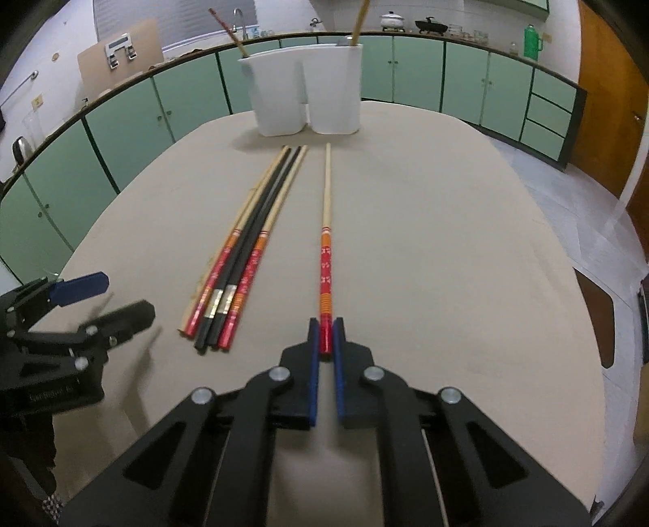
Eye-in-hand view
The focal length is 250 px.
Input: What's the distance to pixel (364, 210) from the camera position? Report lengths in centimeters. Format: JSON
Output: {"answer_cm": 18.6}
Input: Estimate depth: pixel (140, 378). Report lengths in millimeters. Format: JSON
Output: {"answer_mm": 111}
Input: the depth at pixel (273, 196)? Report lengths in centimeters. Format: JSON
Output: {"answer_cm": 20.5}
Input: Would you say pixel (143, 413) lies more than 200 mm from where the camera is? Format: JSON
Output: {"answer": false}
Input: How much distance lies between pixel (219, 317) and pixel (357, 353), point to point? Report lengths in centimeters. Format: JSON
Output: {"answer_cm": 8.5}
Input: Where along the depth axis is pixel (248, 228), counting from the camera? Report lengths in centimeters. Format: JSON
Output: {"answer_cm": 17.9}
